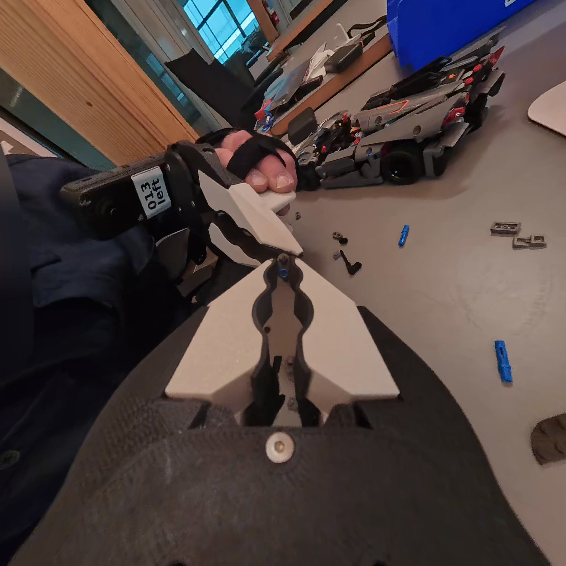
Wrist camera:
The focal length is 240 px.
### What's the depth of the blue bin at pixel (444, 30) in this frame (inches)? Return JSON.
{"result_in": 14.0}

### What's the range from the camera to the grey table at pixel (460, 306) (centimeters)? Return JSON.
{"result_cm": 17.6}

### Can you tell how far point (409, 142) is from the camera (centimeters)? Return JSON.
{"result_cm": 25.1}

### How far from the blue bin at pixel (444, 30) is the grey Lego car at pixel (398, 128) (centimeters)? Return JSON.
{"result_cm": 27.6}

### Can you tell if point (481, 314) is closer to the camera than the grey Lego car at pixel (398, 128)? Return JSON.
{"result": true}

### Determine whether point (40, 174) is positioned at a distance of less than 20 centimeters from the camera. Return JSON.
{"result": false}

